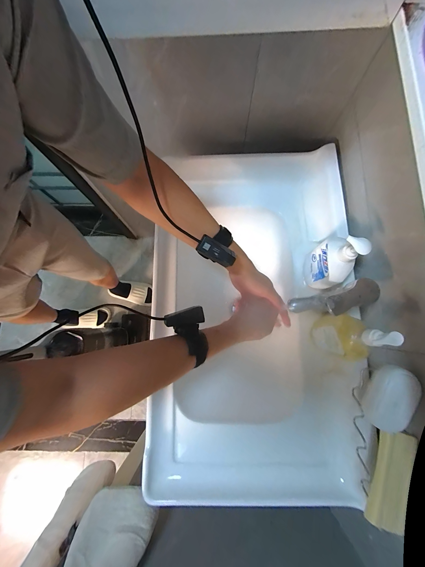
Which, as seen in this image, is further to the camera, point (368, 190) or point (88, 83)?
point (368, 190)

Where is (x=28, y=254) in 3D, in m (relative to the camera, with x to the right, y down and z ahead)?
(-0.486, -0.076, 0.583)

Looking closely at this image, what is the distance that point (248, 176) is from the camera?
622mm

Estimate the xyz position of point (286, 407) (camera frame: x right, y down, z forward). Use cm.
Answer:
(17.3, 29.1, 51.9)

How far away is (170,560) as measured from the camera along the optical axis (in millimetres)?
527

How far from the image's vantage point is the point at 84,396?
0.886 ft

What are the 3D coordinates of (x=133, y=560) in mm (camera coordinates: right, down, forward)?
(-167, 589, 470)

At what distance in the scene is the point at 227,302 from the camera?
0.696m

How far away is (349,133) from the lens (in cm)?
58.3

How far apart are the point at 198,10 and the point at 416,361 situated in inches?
22.94

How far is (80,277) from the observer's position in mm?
826

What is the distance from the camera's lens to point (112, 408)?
0.286 meters

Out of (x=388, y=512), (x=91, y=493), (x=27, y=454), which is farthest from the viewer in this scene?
(x=27, y=454)

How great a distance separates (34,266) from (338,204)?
2.698ft

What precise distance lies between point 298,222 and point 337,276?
0.214 m

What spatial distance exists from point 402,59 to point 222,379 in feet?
2.066

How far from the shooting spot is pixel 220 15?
25.5 cm

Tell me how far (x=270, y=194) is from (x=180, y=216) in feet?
1.111

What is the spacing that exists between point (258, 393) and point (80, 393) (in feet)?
1.361

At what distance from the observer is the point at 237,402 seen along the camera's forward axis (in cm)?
53.8

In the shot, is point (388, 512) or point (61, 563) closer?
point (388, 512)

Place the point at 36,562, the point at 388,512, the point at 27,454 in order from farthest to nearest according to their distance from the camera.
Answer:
the point at 27,454 → the point at 36,562 → the point at 388,512

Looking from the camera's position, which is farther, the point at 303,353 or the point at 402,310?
the point at 303,353
